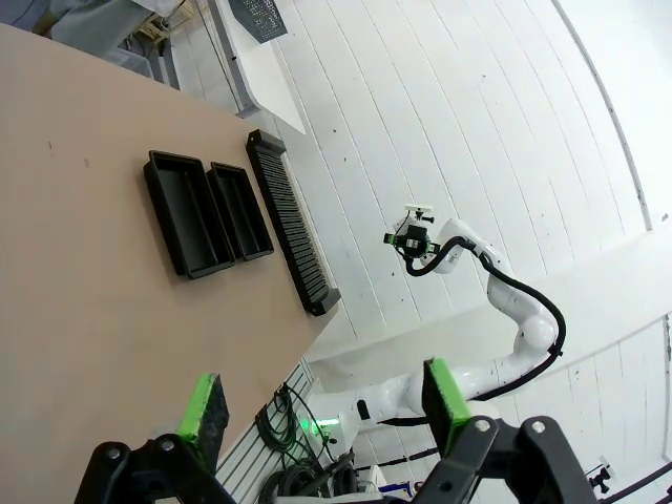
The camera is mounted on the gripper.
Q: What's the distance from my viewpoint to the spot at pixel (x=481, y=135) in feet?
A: The camera is separated from the spot at pixel (x=481, y=135) by 6.1ft.
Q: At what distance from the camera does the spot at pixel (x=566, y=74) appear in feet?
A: The camera sees the spot at pixel (x=566, y=74) at a depth of 5.5ft.
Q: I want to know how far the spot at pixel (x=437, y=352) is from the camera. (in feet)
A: From where the picture was taken, the spot at pixel (x=437, y=352) is about 6.6ft away.
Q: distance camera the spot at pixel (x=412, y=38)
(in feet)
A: From where the picture was taken, the spot at pixel (x=412, y=38) is about 6.3ft away.
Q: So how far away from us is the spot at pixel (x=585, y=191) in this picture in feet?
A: Along the camera's viewing axis, the spot at pixel (x=585, y=191) is 5.7ft out.
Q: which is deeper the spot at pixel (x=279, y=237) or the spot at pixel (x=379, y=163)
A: Between the spot at pixel (x=279, y=237) and the spot at pixel (x=379, y=163), the object deeper in the scene is the spot at pixel (x=379, y=163).
